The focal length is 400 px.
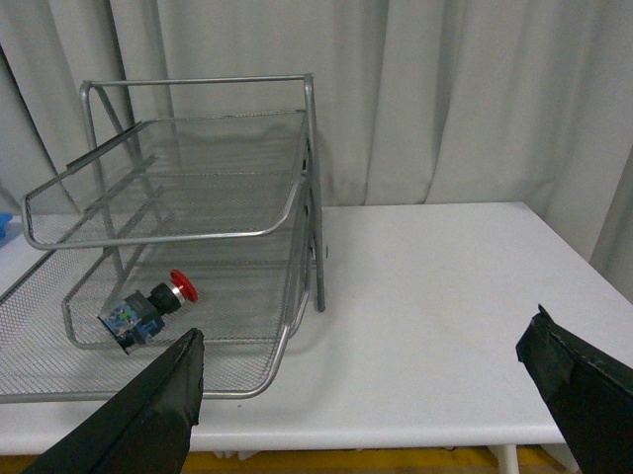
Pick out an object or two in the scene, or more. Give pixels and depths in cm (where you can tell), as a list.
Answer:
- button [148,308]: 34.4 cm
- rack [178,197]

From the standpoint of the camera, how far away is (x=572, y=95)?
0.628 metres

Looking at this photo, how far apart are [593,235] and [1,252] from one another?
1.013 meters

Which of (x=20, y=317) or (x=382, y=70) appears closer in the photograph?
(x=20, y=317)

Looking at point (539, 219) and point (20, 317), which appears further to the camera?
point (539, 219)

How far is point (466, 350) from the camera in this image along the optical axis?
0.443m

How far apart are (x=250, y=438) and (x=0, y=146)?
2.161ft

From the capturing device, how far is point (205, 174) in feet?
2.183

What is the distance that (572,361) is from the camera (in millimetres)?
82

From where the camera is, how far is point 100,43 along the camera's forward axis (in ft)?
1.870

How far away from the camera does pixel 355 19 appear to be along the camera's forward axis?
56.0 centimetres

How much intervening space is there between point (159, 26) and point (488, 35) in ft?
1.579

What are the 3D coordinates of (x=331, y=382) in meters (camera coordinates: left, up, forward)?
(-0.015, -0.147, 0.410)

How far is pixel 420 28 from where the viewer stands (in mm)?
570

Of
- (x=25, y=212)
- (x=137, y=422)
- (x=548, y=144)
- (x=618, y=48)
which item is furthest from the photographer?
(x=548, y=144)

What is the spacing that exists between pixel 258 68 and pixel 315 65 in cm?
8.6

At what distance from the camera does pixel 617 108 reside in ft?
1.944

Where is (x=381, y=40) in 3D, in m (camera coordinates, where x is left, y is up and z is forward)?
(-0.096, 0.301, 0.586)
